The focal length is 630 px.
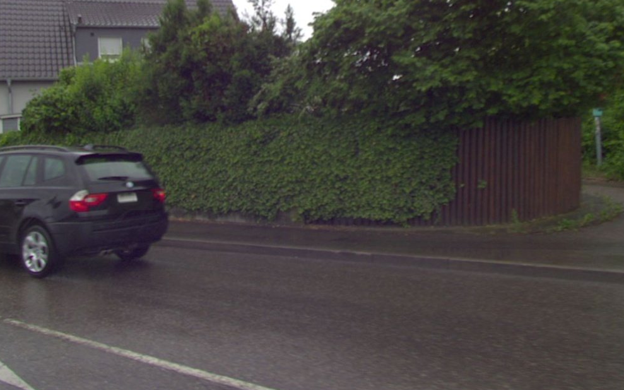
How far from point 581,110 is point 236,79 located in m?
5.89

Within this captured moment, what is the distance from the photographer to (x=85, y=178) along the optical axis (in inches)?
286

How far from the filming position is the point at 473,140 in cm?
1051

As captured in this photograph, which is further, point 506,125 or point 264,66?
point 264,66

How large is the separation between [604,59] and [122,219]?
7174 millimetres

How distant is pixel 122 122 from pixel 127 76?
1.54 m

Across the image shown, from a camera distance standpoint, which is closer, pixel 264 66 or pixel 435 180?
pixel 435 180

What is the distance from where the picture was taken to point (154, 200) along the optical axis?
7322 millimetres

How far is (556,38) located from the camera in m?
9.50

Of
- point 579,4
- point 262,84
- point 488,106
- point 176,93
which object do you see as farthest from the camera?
point 176,93

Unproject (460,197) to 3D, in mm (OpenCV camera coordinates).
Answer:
(2398, 23, 10630)

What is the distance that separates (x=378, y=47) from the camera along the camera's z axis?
10801 mm

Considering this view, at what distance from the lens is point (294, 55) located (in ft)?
37.2

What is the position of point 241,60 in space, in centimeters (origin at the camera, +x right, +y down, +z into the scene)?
(-128, -238, 1133)

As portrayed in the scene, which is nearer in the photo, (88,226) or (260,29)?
(88,226)

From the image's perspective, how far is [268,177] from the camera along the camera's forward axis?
1140 cm

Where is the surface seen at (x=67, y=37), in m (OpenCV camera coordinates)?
(-9.40, -5.87, 23.09)

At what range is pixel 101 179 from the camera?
23.5 ft

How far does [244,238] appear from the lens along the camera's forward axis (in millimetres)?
11790

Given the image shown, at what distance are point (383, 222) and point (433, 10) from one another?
348 cm

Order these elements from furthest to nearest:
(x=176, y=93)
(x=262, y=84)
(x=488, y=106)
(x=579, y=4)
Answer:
1. (x=176, y=93)
2. (x=262, y=84)
3. (x=488, y=106)
4. (x=579, y=4)

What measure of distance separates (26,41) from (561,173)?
63.3 ft

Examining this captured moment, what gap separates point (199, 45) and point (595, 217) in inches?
294
